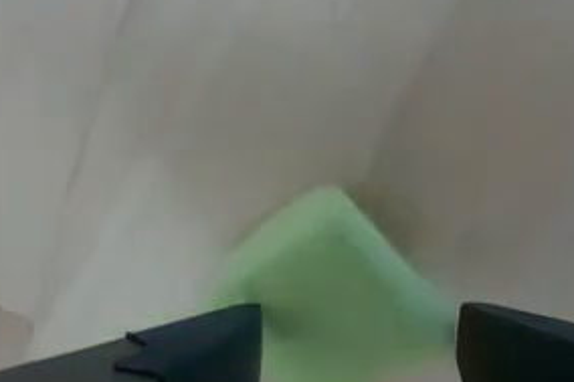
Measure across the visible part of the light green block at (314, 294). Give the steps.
Real size ~ 3.5 cm
Opposite edges: (253, 231), (388, 370)
Size in pixels = sqrt((388 - 253)**2 + (370 - 231)**2) = 194 px
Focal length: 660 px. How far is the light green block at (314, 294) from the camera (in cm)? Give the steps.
Depth = focal length * real size / size in pixels = 660 * 3.5 / 194 = 11.9 cm
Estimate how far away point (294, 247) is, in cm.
11.2
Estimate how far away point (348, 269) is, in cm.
11.2
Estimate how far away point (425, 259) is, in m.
0.119
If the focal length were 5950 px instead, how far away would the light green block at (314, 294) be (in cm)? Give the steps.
Depth = focal length * real size / size in pixels = 5950 * 3.5 / 194 = 107.3 cm
